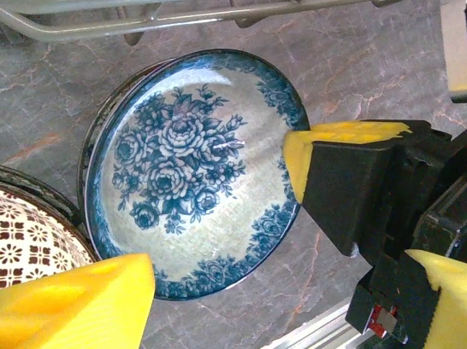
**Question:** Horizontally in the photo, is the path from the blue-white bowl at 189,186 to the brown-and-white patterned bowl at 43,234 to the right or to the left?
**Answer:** Left

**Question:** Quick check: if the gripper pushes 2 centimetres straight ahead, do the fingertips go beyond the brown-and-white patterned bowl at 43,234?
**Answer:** No

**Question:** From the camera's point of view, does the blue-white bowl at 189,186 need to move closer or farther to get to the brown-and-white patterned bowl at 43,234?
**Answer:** Closer

